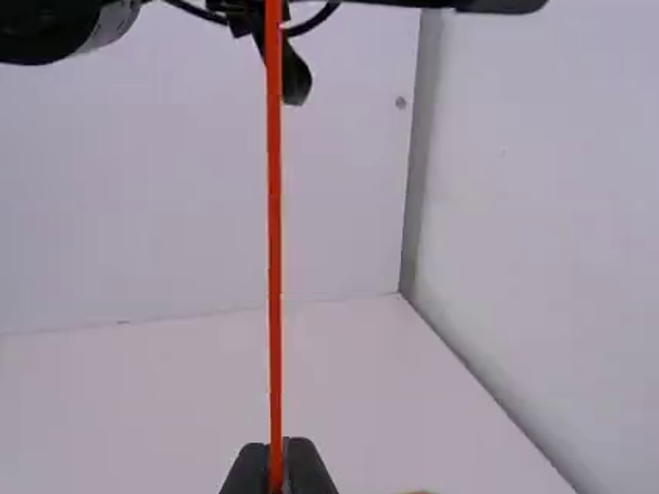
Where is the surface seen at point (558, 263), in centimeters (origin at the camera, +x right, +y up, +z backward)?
(23.6, -1.7, -65.2)

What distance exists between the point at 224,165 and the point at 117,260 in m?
0.20

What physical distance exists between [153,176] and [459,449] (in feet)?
1.65

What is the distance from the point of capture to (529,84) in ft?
2.22

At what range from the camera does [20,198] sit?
0.75m

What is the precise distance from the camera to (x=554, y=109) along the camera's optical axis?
0.64m

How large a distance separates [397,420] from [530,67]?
41.4 centimetres

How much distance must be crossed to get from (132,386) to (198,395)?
83mm

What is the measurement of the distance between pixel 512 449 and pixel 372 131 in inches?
17.90

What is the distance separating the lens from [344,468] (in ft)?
2.04

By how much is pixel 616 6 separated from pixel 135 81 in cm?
52.8

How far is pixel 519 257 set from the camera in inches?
28.17

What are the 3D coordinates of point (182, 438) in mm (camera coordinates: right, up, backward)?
(-158, -207, -644)

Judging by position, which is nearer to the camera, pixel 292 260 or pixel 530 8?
pixel 530 8

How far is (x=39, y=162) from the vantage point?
0.74m

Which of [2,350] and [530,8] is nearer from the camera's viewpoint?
[530,8]

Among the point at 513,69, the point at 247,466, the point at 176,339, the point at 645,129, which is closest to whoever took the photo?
the point at 247,466

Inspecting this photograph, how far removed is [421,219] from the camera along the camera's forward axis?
3.096 ft

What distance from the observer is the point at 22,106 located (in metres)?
0.71

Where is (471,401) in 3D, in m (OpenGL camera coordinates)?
(0.168, -0.185, -0.742)

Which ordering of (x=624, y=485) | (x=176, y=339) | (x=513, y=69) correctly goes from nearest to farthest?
(x=624, y=485) → (x=513, y=69) → (x=176, y=339)

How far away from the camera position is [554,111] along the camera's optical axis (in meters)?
0.64

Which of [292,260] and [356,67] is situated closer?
[356,67]
